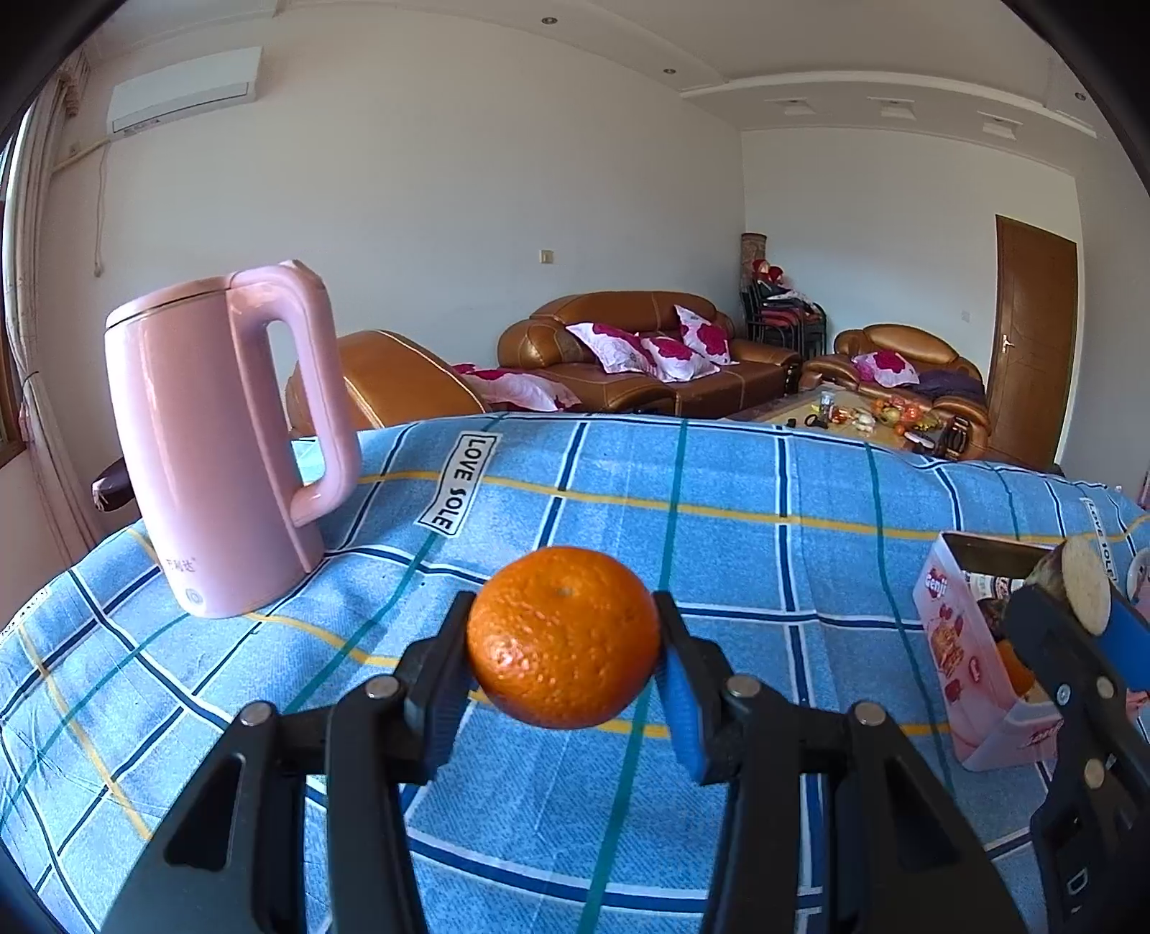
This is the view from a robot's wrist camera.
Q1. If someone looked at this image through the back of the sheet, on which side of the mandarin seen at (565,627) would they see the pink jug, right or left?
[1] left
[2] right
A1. 2

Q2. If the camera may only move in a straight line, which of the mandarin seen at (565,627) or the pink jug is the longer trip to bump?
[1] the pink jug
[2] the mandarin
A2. 1

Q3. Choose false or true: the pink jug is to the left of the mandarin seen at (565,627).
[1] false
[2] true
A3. 2

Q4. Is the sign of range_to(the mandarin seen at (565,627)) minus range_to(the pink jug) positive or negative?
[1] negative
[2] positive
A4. 1

